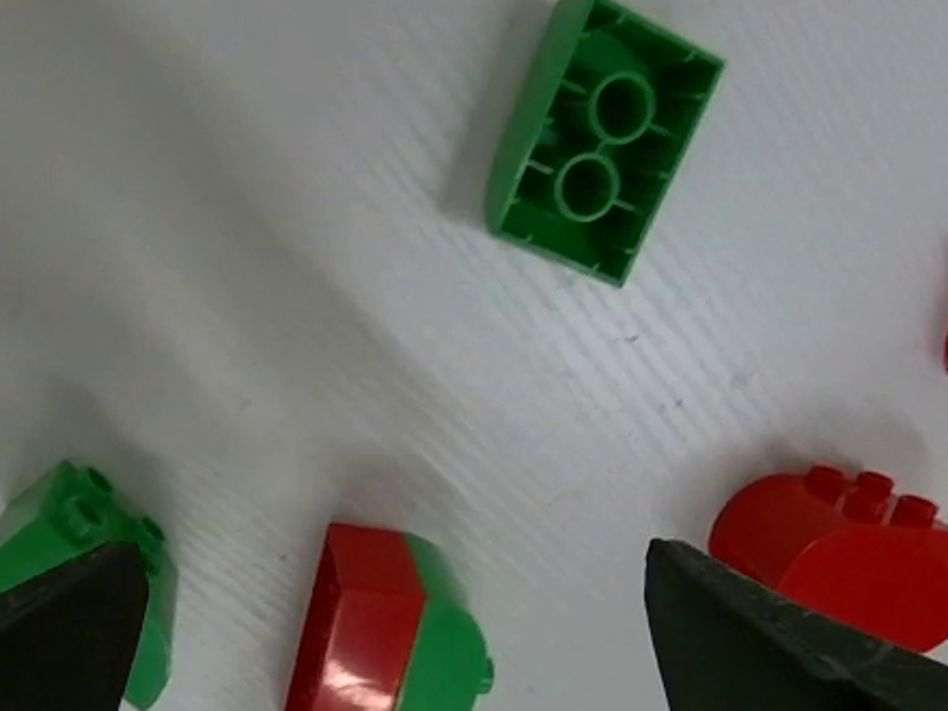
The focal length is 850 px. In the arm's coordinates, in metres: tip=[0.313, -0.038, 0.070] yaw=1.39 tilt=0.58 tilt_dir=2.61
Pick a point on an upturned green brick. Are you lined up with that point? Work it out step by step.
Upturned green brick: at (604, 106)
Going straight down, the gripper lands at: (345, 454)
Offset right in the image ≈ 0.053 m
Offset up in the image ≈ 0.077 m
Image right, in the arm's axes = (cos(yaw), sin(yaw)) = (cos(1.39), sin(1.39)) = (0.180, 0.984)
Image up, in the arm's axes = (-sin(yaw), cos(yaw)) = (-0.984, 0.180)
Move = offset right * image right + offset up * image up = 0.053 * (0.180, 0.984) + 0.077 * (-0.984, 0.180) = (-0.066, 0.066) m
New position = tip + move = (0.313, -0.038) + (-0.066, 0.066) = (0.247, 0.028) m
Length of the move = sqrt((-0.066)^2 + 0.066^2) = 0.093 m
Lined up (within 0.02 m)? 0.093 >= 0.02, so no
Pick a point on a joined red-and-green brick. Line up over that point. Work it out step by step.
Joined red-and-green brick: at (373, 668)
Going straight down, the gripper lands at: (345, 454)
Offset right in the image ≈ 0.001 m
Offset up in the image ≈ -0.040 m
Image right, in the arm's axes = (cos(yaw), sin(yaw)) = (cos(1.39), sin(1.39)) = (0.180, 0.984)
Image up, in the arm's axes = (-sin(yaw), cos(yaw)) = (-0.984, 0.180)
Move = offset right * image right + offset up * image up = 0.001 * (0.180, 0.984) + (-0.040) * (-0.984, 0.180) = (0.040, -0.006) m
New position = tip + move = (0.313, -0.038) + (0.040, -0.006) = (0.353, -0.044) m
Length of the move = sqrt(0.040^2 + (-0.006)^2) = 0.040 m
Lined up before the move (within 0.02 m)? 0.040 >= 0.02, so no
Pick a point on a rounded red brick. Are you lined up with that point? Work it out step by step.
Rounded red brick: at (852, 550)
Going straight down, the gripper lands at: (345, 454)
Offset right in the image ≈ 0.119 m
Offset up in the image ≈ -0.023 m
Image right, in the arm's axes = (cos(yaw), sin(yaw)) = (cos(1.39), sin(1.39)) = (0.180, 0.984)
Image up, in the arm's axes = (-sin(yaw), cos(yaw)) = (-0.984, 0.180)
Move = offset right * image right + offset up * image up = 0.119 * (0.180, 0.984) + (-0.023) * (-0.984, 0.180) = (0.044, 0.113) m
New position = tip + move = (0.313, -0.038) + (0.044, 0.113) = (0.357, 0.075) m
Length of the move = sqrt(0.044^2 + 0.113^2) = 0.121 m
Lined up (within 0.02 m)? 0.121 >= 0.02, so no
